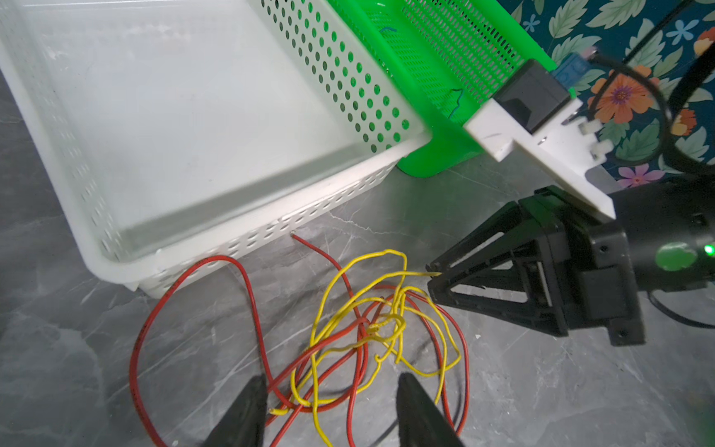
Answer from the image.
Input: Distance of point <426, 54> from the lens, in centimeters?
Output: 48.3 centimeters
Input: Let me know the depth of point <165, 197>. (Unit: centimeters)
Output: 21.9 centimeters
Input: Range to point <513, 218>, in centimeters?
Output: 21.1 centimeters
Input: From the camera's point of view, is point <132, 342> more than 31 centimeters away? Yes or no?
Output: no
